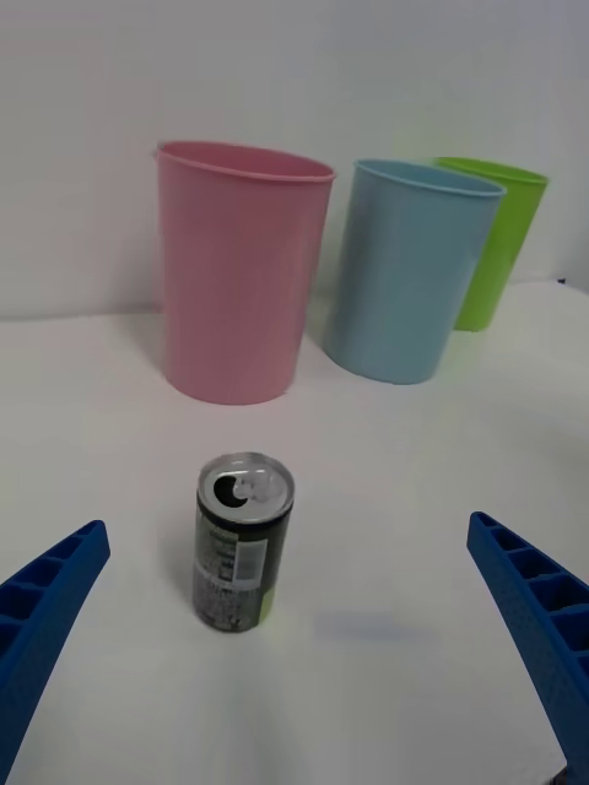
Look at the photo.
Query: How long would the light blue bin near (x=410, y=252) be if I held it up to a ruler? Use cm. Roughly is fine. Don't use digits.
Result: twenty-six centimetres
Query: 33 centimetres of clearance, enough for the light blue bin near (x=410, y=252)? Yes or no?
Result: yes
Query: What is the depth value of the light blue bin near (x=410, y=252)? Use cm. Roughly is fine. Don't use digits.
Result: forty-nine centimetres
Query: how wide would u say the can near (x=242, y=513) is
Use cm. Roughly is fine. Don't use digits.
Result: five centimetres
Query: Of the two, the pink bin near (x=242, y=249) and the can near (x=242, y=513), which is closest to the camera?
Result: the can
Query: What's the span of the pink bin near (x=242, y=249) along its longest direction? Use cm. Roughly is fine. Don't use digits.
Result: twenty-seven centimetres
